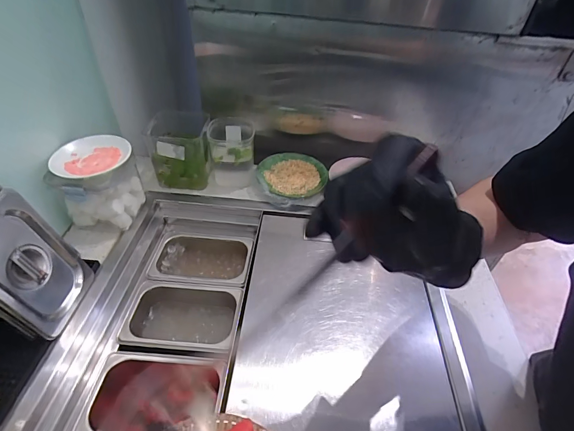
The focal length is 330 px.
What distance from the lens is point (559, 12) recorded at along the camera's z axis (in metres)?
0.520

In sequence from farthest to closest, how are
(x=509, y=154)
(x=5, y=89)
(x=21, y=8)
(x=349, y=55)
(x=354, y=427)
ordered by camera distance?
(x=349, y=55), (x=509, y=154), (x=5, y=89), (x=21, y=8), (x=354, y=427)

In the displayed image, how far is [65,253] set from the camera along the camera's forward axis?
44.8cm

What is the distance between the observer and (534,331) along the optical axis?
4.238 feet

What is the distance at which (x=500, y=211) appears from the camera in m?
0.312

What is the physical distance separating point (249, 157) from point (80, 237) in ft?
1.031

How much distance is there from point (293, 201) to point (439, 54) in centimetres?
44.2

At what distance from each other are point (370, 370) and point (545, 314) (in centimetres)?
130.6

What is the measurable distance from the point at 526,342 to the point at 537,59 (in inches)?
44.42

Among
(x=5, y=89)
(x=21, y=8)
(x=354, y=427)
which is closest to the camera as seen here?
(x=354, y=427)

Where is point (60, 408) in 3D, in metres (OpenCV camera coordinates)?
(-0.328, 0.279, 0.483)

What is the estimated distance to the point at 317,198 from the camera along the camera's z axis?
635mm

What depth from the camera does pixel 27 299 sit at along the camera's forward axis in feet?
1.308

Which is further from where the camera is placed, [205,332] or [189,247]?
[189,247]

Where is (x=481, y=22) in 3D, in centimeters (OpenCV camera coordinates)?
(53.9, -53.4, 92.3)

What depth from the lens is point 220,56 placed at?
32.49 inches

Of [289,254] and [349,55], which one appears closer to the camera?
[289,254]

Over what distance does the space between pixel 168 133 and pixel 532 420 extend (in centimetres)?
71.5

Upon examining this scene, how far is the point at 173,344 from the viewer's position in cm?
46.7

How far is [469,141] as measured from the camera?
2.170 feet

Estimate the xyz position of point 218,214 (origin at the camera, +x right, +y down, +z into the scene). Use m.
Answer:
(-0.129, -0.001, 0.628)

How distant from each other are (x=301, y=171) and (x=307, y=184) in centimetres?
4.3

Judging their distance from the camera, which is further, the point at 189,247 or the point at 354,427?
the point at 189,247
